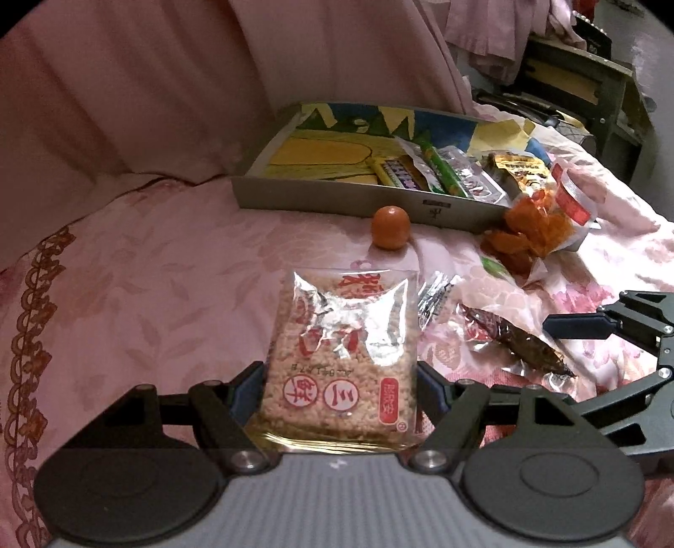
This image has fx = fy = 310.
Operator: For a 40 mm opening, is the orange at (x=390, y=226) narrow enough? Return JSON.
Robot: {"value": true}
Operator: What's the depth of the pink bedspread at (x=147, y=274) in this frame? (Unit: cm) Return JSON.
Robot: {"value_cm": 19.8}
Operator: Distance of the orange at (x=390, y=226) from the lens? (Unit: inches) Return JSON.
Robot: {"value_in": 8.7}
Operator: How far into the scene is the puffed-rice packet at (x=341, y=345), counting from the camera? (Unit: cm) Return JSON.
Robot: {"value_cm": 14.8}
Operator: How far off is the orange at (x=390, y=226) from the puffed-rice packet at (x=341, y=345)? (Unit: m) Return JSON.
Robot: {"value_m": 0.109}
